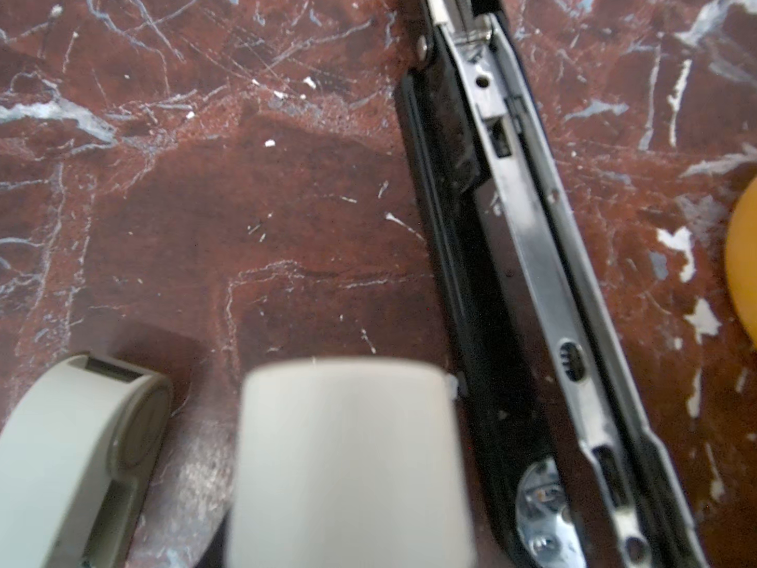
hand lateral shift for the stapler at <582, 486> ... 58 mm right
